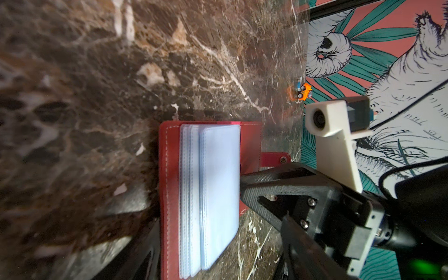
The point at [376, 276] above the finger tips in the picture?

no

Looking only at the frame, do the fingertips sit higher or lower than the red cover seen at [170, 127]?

lower

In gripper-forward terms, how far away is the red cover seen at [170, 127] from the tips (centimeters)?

roughly 2.0 centimeters

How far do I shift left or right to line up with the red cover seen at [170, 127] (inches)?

1.1 inches to the left

